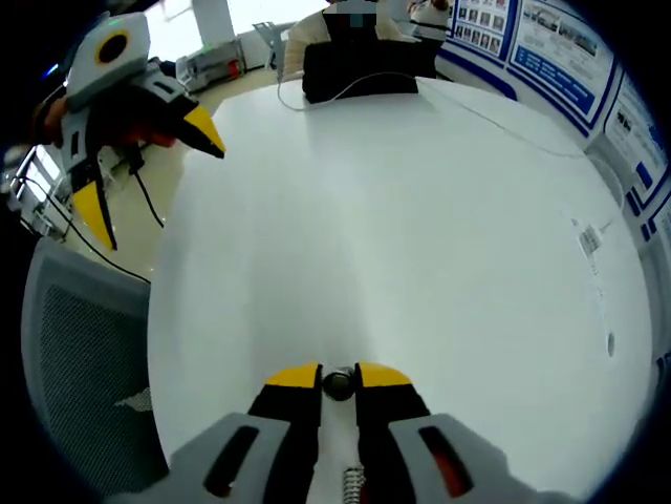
What depth would a depth sensor at the camera report for the point at [279, 265]? No need to be exact.
7 in

What is the Euclidean distance between the point at [260, 111] and the point at [279, 265]? No need to be exact.
13 in

Any idea how far the point at [396, 117] is from the point at [481, 186]? No need to be exact.
7 in

how far away is the point at [396, 117] from the camera in this shot
No need to be exact.
11 in

